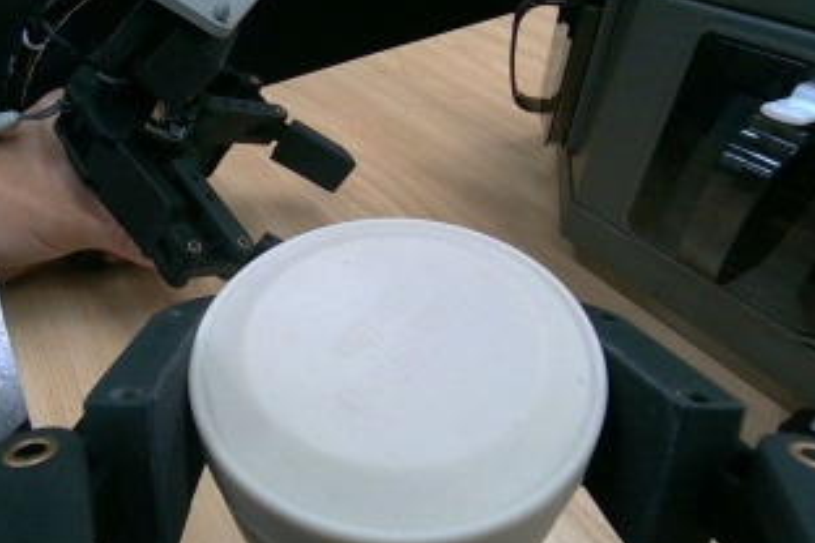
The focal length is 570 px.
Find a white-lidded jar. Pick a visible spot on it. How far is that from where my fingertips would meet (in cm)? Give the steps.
Where the fingertips would meet: at (375, 338), depth ≈ 11.2 cm
White-lidded jar: at (398, 364), depth ≈ 8.0 cm
Ahead = object depth - fingertip depth = 8.0 - 11.2 = -3.2 cm
Right of the fingertips ≈ 0.1 cm
Down from the fingertips ≈ 0.2 cm
Distance = √(ahead² + right² + down²) = √((-3.2)² + 0.1² + 0.2²) = 3.2 cm
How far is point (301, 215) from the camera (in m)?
0.319
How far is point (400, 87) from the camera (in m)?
0.438
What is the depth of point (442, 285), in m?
0.090
